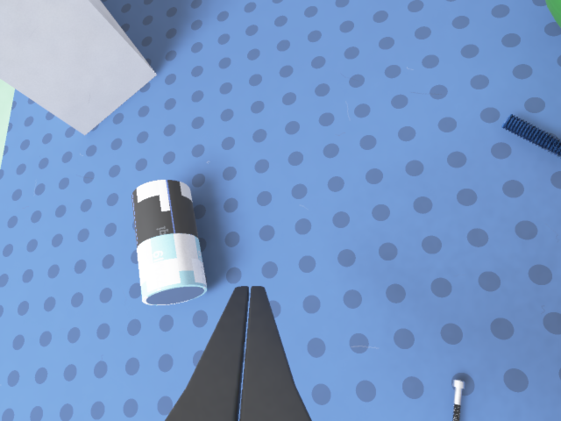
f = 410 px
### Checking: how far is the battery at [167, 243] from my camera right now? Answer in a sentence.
The battery at [167, 243] sits 20.9 centimeters from the camera.

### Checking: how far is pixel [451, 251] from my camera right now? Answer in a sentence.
Pixel [451, 251] sits 19.6 centimeters from the camera.

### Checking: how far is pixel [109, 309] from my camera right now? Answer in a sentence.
Pixel [109, 309] sits 24.4 centimeters from the camera.

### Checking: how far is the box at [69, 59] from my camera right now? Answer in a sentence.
The box at [69, 59] sits 25.1 centimeters from the camera.

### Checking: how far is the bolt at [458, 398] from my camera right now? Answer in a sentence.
The bolt at [458, 398] sits 17.3 centimeters from the camera.

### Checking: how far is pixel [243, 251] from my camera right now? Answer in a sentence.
Pixel [243, 251] sits 23.0 centimeters from the camera.

